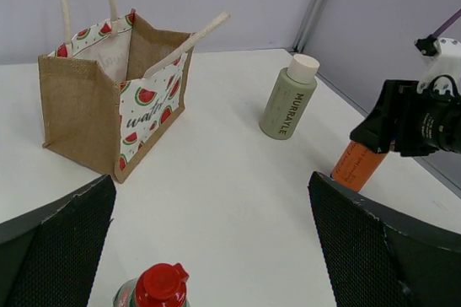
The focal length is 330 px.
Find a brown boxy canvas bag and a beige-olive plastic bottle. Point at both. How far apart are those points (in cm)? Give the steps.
Brown boxy canvas bag: at (82, 110), depth ≈ 43.2 cm
Beige-olive plastic bottle: at (284, 106), depth ≈ 58.0 cm
Difference across the image ≈ 29.8 cm
Depth difference = 58.0 - 43.2 = 14.8 cm
Straight-line distance = √(difference across the image² + depth difference²) = √(29.8² + 14.8²) = 33.3 cm
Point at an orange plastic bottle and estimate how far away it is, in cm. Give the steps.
Position in the image: (357, 166)
Opposite edges: (341, 155), (371, 173)
Size in the image = √((371 - 341)² + (173 - 155)²) = 35 px
Actual size ≈ 5.5 cm
Distance from the camera = focal length × actual size / size in the image = 330 × 5.5 / 35 = 51.9 cm
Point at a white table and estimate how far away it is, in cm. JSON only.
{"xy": [229, 191], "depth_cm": 50.6}
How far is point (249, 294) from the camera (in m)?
0.40
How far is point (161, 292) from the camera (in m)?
0.18
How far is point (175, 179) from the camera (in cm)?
50.1
